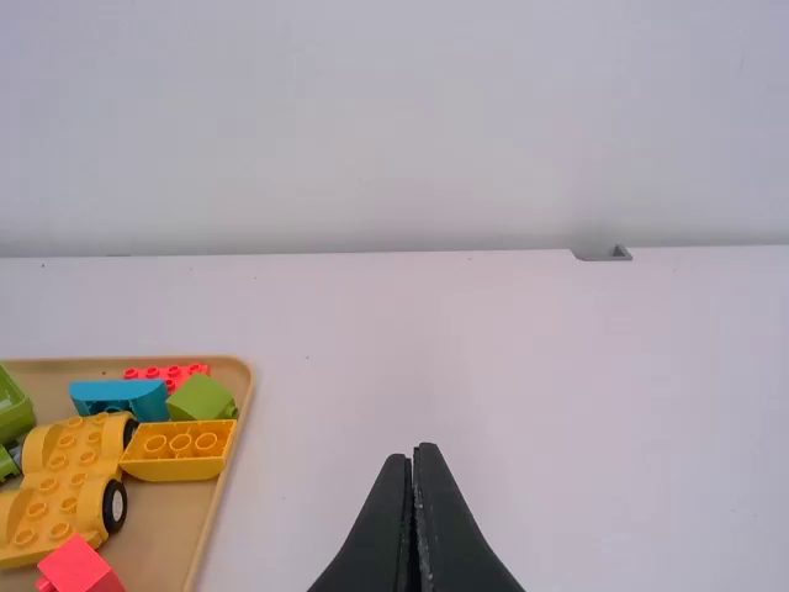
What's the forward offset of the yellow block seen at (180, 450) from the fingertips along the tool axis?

Approx. 6.1 inches.

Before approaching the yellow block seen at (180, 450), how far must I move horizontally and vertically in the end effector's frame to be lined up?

Left 5.5 inches; down 5.5 inches.

